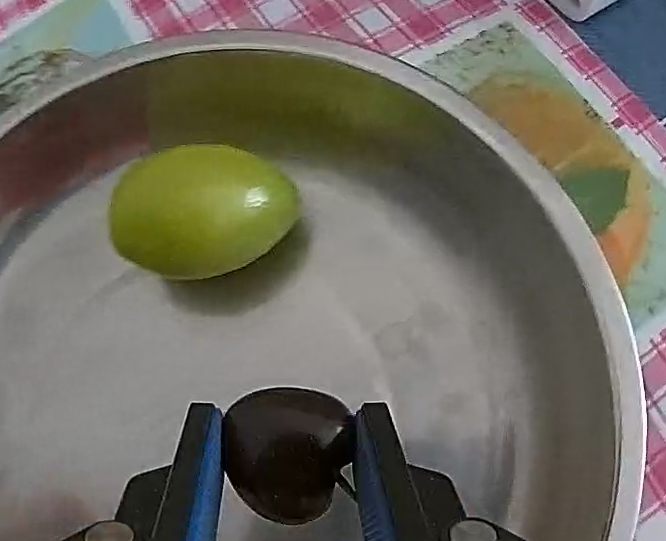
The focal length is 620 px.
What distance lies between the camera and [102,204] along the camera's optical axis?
0.652 feet

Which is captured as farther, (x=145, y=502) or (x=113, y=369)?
(x=113, y=369)

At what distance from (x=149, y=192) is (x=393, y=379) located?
8.7 cm

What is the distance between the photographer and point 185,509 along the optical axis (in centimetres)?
8.5

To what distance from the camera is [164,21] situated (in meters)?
0.227

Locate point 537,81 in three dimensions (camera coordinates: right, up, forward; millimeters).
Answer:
(73, 66, 201)

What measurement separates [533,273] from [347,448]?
0.238ft

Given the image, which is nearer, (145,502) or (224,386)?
(145,502)

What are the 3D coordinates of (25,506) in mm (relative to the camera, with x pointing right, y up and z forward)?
(-97, -77, 169)

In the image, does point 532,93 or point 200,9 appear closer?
point 532,93

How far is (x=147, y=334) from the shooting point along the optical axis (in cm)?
18.6

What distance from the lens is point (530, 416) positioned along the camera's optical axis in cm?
15.8

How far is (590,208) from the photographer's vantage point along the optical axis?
18.3 cm

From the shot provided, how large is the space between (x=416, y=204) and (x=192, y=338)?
0.259ft

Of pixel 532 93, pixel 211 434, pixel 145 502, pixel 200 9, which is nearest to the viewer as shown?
pixel 145 502

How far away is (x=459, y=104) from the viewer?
16.3 cm

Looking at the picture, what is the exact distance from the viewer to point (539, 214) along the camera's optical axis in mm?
151

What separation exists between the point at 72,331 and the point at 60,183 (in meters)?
0.052

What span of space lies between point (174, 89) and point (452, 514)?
15.5cm

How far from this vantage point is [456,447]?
163 mm

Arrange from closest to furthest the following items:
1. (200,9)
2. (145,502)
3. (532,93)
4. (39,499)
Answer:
1. (145,502)
2. (39,499)
3. (532,93)
4. (200,9)

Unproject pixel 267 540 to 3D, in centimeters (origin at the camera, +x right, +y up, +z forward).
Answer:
(-1.7, -7.6, 16.1)
